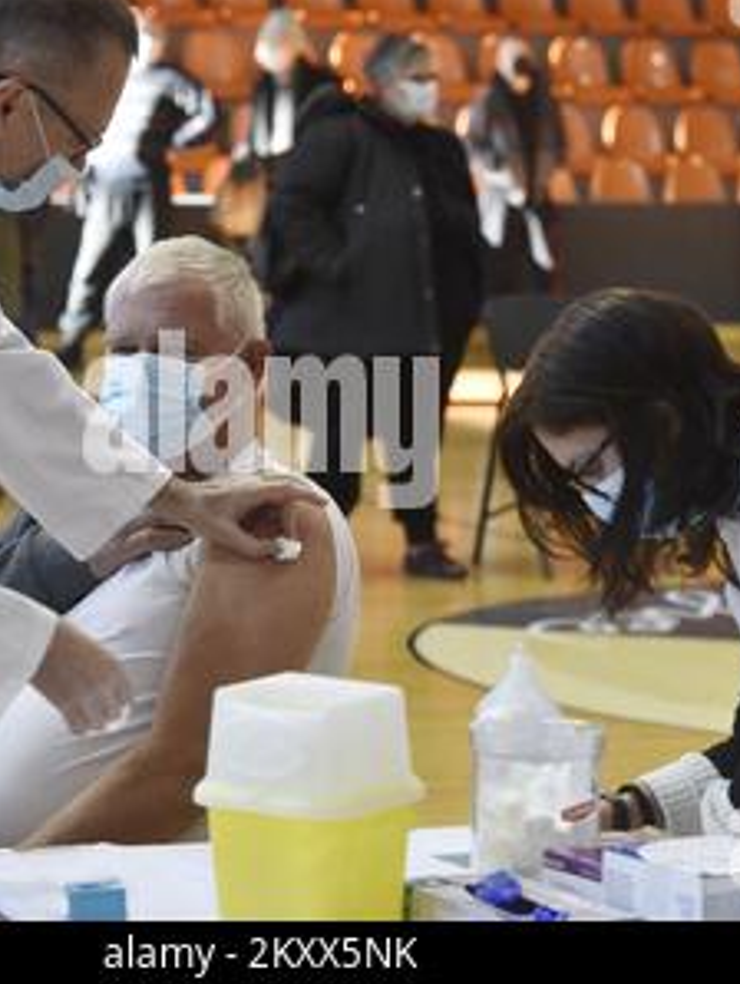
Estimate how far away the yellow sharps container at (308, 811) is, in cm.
217.0
